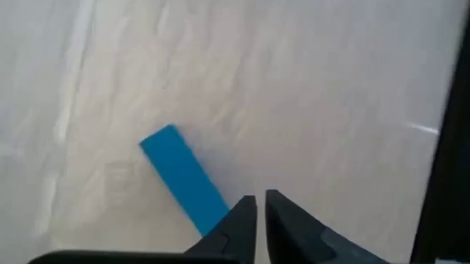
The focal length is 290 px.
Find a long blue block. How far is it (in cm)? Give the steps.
Position in the image: (169, 153)
Edge pixels: (169, 190), (202, 168)
Size in the image = √((202 − 169)² + (190 − 168)²) = 40 px
Physical size ≈ 2.5 cm
Distance = focal length × physical size ÷ size in the image = 290 × 2.5 ÷ 40 = 18.1 cm
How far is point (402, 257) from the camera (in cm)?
22.5
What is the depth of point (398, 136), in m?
0.220
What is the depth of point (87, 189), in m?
0.179
